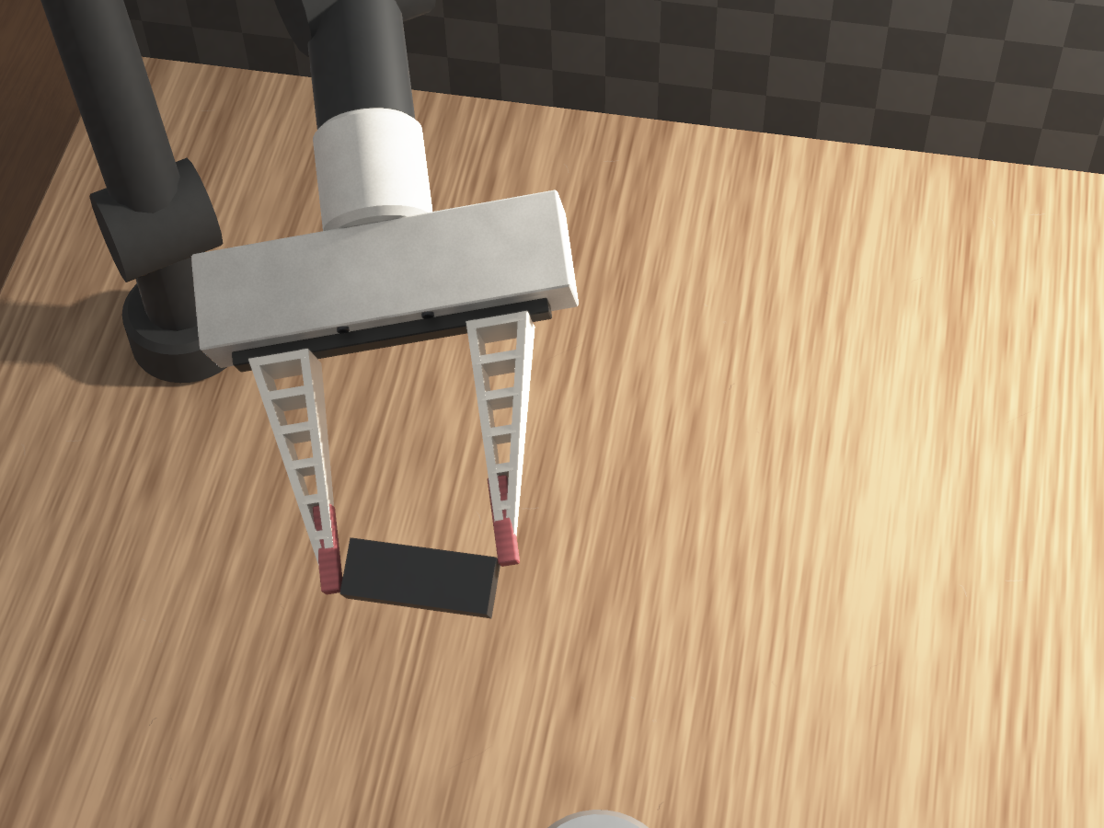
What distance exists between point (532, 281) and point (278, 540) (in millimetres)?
374

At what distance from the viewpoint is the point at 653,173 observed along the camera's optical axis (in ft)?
4.05

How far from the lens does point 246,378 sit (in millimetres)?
1147

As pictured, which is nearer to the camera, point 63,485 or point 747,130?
point 63,485

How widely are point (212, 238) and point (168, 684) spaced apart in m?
0.24

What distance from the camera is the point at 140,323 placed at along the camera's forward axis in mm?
1128

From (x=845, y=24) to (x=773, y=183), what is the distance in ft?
0.37

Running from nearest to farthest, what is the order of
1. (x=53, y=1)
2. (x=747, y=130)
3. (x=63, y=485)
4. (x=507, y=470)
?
(x=507, y=470) < (x=53, y=1) < (x=63, y=485) < (x=747, y=130)

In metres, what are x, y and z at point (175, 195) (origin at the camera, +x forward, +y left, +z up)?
(1.056, 0.203, 0.118)

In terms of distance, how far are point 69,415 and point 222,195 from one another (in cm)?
18.4

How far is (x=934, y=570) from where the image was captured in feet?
3.48

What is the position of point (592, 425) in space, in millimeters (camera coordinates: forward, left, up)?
(1123, -23, -7)

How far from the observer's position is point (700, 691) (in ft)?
3.35

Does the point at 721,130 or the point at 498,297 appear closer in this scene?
the point at 498,297

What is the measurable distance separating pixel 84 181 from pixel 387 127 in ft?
1.71

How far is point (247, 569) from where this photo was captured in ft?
3.51

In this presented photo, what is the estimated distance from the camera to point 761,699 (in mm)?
1018

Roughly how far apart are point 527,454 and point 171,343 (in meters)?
0.21

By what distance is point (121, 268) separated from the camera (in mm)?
1065

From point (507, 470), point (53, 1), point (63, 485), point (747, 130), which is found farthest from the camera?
point (747, 130)

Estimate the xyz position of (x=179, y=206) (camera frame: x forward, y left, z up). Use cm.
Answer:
(105.5, 20.0, 11.2)

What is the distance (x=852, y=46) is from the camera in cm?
118.1

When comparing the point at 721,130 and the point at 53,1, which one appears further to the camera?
the point at 721,130
